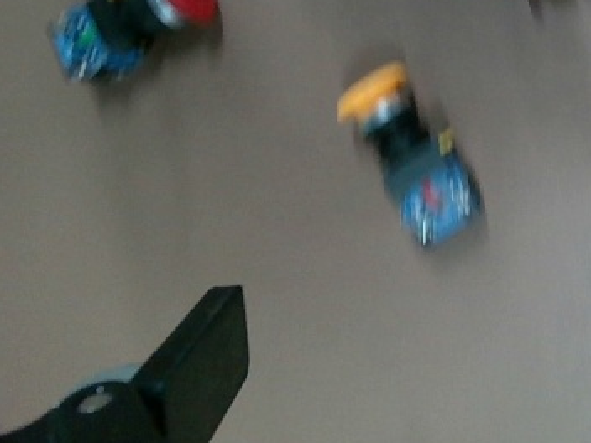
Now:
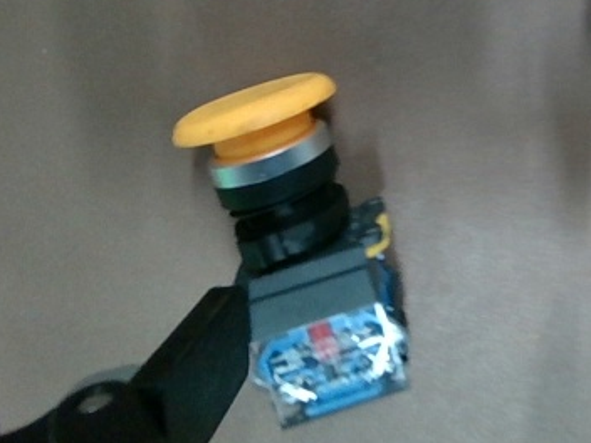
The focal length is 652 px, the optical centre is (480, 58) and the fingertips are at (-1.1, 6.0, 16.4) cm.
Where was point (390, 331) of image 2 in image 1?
[462, 188]
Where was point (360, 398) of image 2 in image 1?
[457, 231]
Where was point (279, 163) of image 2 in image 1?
[386, 108]
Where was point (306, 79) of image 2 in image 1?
[389, 64]
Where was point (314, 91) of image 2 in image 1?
[394, 71]
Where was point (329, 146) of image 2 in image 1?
[410, 97]
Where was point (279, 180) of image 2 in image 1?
[390, 120]
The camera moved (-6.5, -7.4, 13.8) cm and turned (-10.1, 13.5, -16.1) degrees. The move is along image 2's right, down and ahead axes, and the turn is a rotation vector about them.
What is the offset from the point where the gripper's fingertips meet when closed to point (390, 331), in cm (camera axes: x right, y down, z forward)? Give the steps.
Same point in image 1: (462, 188)
Lens distortion: small
Without the rotation = (462, 188) rotated by (10.1, -13.5, 16.1) degrees = (287, 43)
Shift in y = 43 - 331 = -288 px
Pixels from centre = 43 - 58 = -15 px
Depth = (focal length * move down - pixels from centre * move ahead) / shift = (652 * (-7.4) - (-15) * 13.8) / (-288) = (-4824.8 - (-207)) / (-288) = -4617.8 / (-288) = 16.0 cm
Right of the camera = (x - centre x) * depth / focal length = (390 - 480) * 16.0 / 652 = -2.2 cm
Down from the camera = (y - centre y) * depth / focal length = (331 - 58) * 16.0 / 652 = 6.7 cm
From the fingertips = (right, down, depth) - fingertips = (-2.2, 6.7, 16.0) - (-1.1, 6.0, 16.4) = (-1.1, 0.7, -0.4) cm
Between the fingers? yes
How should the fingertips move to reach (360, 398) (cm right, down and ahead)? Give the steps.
Same point in image 1: (457, 231)
Lens distortion: small
Without the rotation = (457, 231) rotated by (10.1, -13.5, 16.1) degrees = (271, 83)
Shift in y = 83 - 398 = -315 px
Pixels from centre = 83 - 58 = 25 px
Depth = (focal length * move down - pixels from centre * move ahead) / shift = (652 * (-7.4) - 25 * 13.8) / (-315) = (-4824.8 - 345) / (-315) = -5169.8 / (-315) = 16.4 cm
Right of the camera ~ -3.1 cm
Down from the camera ~ 8.7 cm
From the fingertips = (right, down, depth) - fingertips = (-3.1, 8.7, 16.4) - (-1.1, 6.0, 16.4) = (-2.0, 2.7, 0.0) cm
Between the fingers? no
